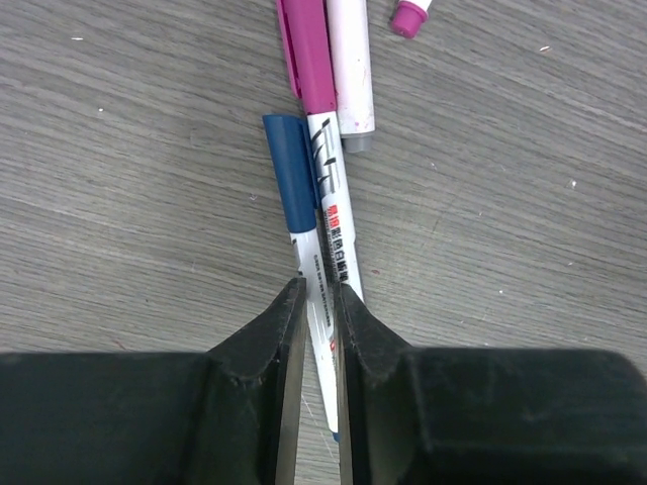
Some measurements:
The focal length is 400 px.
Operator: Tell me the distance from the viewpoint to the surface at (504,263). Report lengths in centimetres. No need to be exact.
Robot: 17
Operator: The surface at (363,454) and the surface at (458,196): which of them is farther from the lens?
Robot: surface at (458,196)
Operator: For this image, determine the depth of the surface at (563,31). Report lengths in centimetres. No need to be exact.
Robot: 14
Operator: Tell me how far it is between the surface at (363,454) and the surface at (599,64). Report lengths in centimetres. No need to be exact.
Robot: 16
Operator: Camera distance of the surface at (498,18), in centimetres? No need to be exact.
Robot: 14
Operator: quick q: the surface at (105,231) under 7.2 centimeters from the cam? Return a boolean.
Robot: false
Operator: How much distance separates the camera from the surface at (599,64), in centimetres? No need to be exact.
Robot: 15
